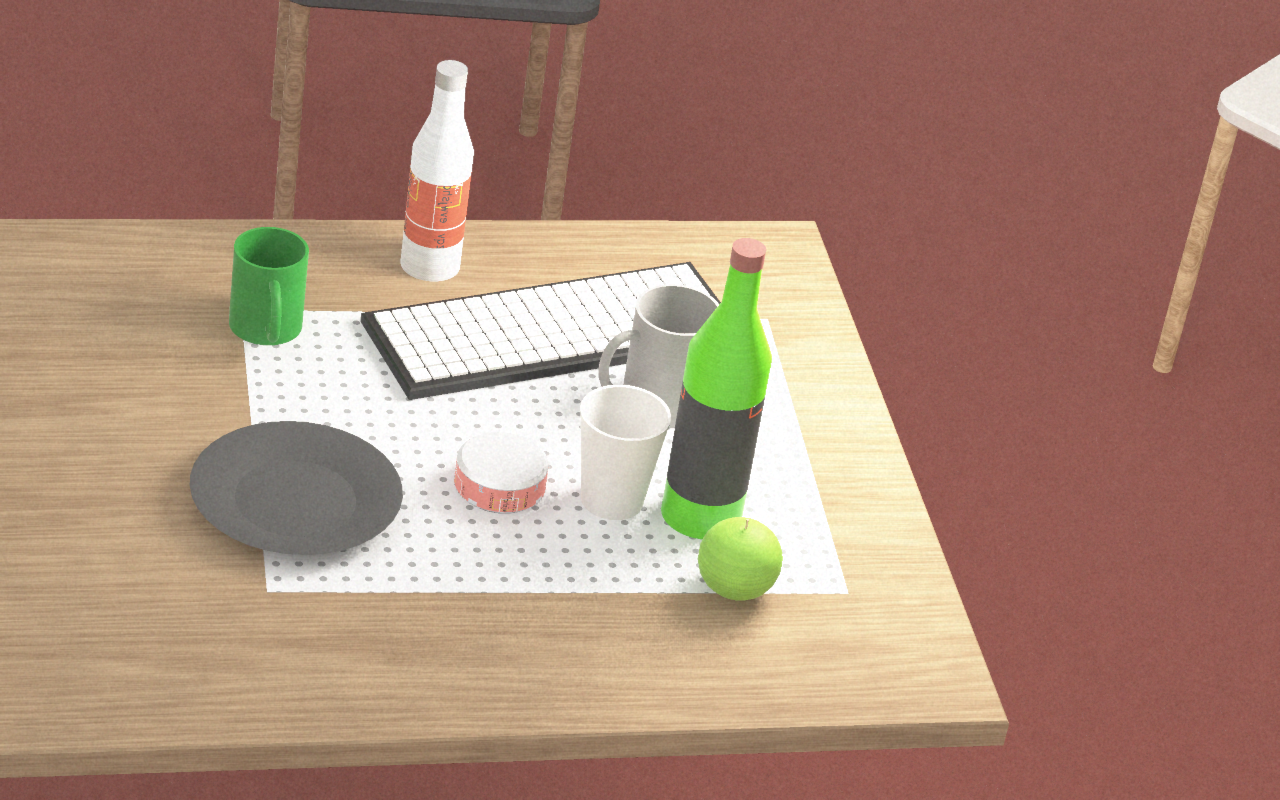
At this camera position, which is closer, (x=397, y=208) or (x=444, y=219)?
(x=444, y=219)

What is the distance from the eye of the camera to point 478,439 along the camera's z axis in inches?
125.14

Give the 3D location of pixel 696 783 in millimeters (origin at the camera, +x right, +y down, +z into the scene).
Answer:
(68, 465, 4171)

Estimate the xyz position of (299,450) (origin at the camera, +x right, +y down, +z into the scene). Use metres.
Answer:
(-0.314, 0.047, 3.174)

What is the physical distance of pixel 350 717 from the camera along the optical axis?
2.909 meters

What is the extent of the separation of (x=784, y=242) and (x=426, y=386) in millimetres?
486

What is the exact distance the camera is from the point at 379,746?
2.894 meters

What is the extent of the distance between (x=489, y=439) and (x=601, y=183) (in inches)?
80.69

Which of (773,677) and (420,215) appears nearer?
(773,677)

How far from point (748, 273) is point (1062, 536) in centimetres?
173.5

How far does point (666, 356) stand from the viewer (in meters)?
3.237

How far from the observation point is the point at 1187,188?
540.0 cm

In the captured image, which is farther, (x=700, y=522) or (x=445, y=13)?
(x=445, y=13)

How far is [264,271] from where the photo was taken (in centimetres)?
325.8

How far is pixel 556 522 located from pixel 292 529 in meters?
0.244

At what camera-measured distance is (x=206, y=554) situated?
3.053 metres

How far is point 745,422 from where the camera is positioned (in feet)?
10.125
